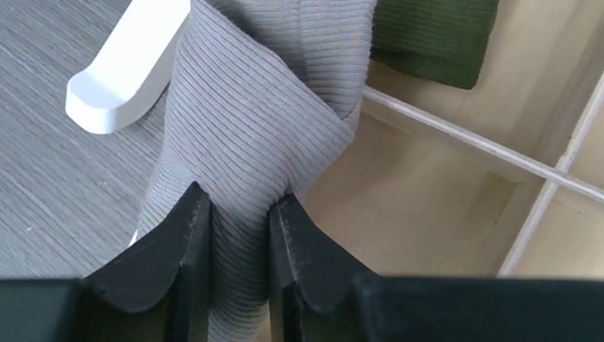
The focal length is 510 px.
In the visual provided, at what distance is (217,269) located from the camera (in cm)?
12.3

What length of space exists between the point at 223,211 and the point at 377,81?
0.116 m

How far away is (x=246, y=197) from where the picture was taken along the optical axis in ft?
0.398

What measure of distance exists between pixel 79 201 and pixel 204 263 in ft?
0.538

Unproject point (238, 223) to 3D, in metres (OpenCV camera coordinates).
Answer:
(-0.015, 0.012, 0.122)

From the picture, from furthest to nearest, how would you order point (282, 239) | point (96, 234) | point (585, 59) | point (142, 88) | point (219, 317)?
point (96, 234)
point (142, 88)
point (585, 59)
point (219, 317)
point (282, 239)

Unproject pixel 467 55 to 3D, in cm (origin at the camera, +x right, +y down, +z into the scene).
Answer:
(5.4, -3.9, 17.4)

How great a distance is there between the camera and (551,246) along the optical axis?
201 mm

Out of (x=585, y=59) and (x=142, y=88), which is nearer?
(x=585, y=59)

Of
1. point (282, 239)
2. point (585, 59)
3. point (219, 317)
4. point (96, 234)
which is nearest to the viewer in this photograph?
point (282, 239)

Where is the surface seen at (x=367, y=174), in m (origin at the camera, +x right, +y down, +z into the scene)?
(0.026, 0.001, 0.215)

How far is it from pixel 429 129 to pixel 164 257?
118mm

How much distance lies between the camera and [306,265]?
88 millimetres

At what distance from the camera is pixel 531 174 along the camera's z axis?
0.541 ft

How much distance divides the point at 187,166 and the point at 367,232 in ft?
0.352

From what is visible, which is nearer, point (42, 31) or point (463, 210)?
point (463, 210)

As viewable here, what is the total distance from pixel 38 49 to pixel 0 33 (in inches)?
1.10

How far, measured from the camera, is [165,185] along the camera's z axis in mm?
130

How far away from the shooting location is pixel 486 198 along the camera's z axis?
0.677ft

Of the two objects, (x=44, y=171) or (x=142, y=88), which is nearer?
(x=142, y=88)

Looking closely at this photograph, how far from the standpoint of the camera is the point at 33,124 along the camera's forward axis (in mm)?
252

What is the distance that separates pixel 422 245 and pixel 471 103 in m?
0.060

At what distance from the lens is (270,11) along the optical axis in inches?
5.37
